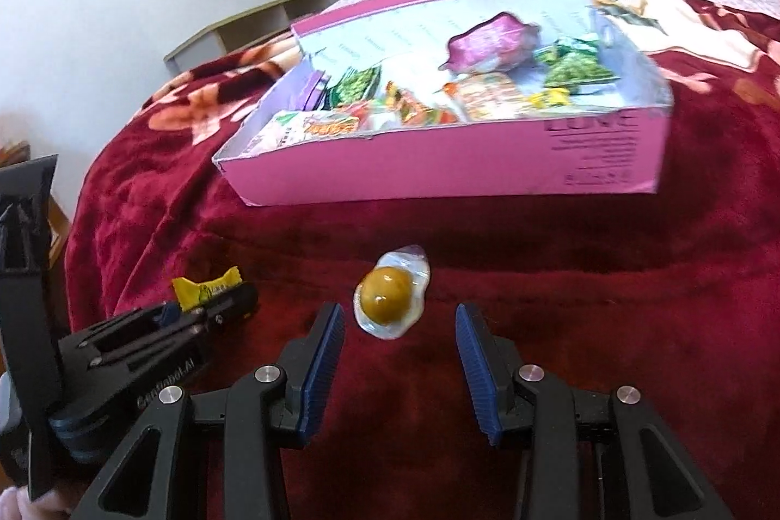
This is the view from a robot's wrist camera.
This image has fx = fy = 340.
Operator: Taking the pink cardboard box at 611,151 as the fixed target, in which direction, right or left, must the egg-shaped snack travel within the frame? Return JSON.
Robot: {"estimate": "right"}
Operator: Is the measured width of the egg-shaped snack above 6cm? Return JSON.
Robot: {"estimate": false}
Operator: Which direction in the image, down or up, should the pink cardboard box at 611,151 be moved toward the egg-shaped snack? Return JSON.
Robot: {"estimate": "down"}
